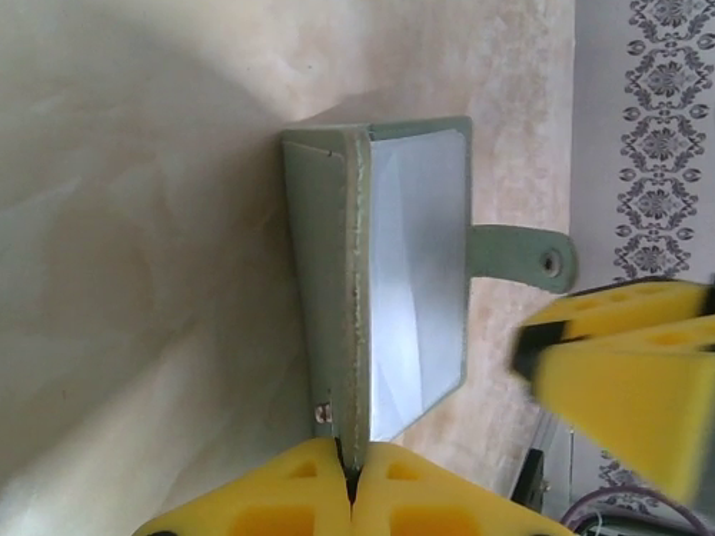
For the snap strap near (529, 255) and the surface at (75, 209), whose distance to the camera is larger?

snap strap near (529, 255)

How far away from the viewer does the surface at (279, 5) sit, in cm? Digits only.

13.2

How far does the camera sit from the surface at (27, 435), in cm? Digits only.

8.7

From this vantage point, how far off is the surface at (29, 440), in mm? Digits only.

87

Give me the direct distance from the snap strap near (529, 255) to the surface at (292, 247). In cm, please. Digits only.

10.0

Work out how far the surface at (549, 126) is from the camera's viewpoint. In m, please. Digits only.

0.418

